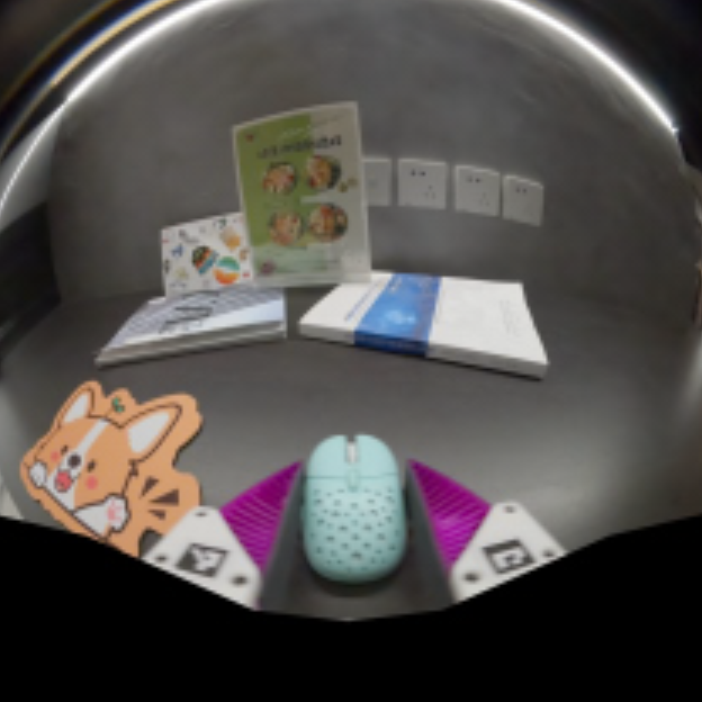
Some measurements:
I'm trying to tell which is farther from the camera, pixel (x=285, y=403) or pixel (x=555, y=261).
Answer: pixel (x=555, y=261)
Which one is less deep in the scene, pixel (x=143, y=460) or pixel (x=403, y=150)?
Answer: pixel (x=143, y=460)
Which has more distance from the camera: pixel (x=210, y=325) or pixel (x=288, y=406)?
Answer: pixel (x=210, y=325)
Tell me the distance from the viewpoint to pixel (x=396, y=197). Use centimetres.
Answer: 46.9cm
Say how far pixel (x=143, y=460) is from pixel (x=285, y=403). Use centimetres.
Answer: 14.3cm
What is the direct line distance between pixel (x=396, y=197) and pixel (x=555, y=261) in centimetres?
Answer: 35.4cm
